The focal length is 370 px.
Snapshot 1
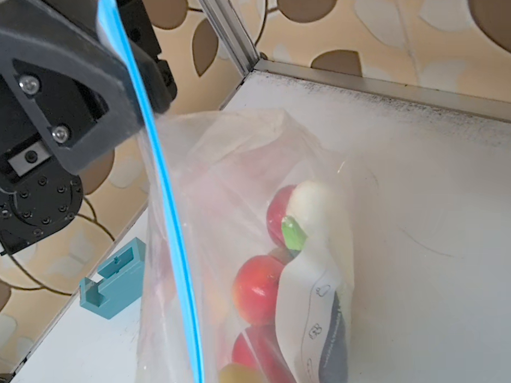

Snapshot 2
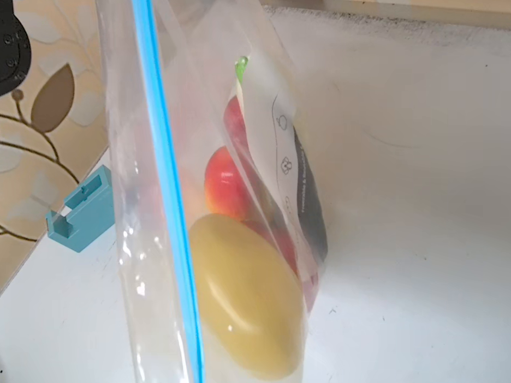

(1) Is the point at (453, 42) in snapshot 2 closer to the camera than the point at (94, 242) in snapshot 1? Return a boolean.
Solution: true
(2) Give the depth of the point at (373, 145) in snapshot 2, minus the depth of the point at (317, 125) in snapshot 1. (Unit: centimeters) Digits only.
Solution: -12.3
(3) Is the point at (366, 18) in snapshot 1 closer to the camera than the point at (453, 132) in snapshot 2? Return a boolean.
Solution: false
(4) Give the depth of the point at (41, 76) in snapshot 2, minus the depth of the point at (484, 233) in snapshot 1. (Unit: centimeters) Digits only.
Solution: 17.6
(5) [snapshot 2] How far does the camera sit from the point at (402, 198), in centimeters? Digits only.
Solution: 37.1
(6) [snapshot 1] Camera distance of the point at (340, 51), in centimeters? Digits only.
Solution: 55.9
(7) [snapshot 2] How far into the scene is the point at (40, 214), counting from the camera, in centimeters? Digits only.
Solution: 61.5
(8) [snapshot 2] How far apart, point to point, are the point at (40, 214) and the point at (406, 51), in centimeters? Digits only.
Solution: 60.5
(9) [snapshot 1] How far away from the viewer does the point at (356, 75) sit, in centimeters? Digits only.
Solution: 57.2
